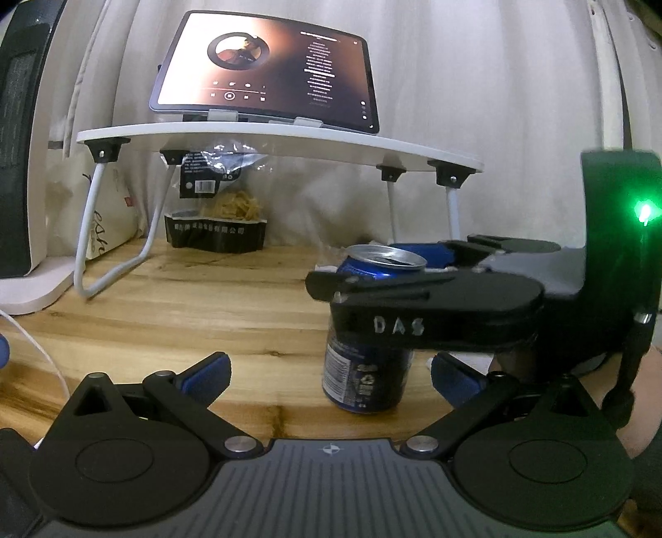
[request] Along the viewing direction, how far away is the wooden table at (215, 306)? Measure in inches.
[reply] approx. 14.0 in
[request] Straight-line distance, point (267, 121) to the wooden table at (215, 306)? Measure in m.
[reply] approx. 0.219 m
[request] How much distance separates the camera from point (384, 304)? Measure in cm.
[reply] approx. 11.5 cm
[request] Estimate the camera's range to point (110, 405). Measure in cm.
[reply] approx. 6.4 cm
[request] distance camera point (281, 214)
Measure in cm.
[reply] approx. 66.6 cm
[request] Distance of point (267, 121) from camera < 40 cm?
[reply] yes
